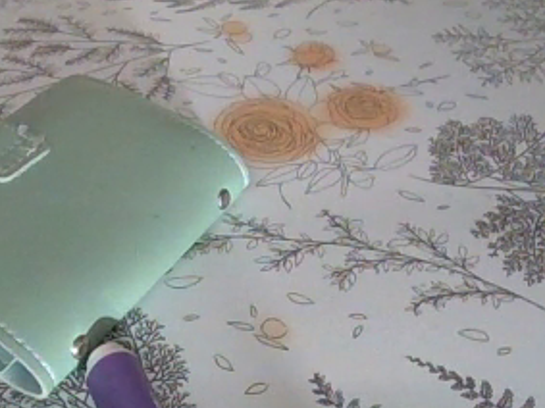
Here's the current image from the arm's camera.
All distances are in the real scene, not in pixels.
The vector from pixel (120, 226) to pixel (135, 87) has a length of 9.4 centimeters.
In this image, the depth of pixel (472, 114) is roughly 30.8 centimeters.
From pixel (247, 139) to pixel (472, 114) it is 9.0 centimeters.
The distance separating pixel (166, 52) and pixel (93, 364) is roughly 16.7 centimeters.
The estimated depth of pixel (336, 181) from the camera is 27.2 centimeters.
Of pixel (120, 226) and pixel (135, 87), the shallower in depth is pixel (120, 226).
The depth of pixel (166, 52) is 32.2 centimeters.
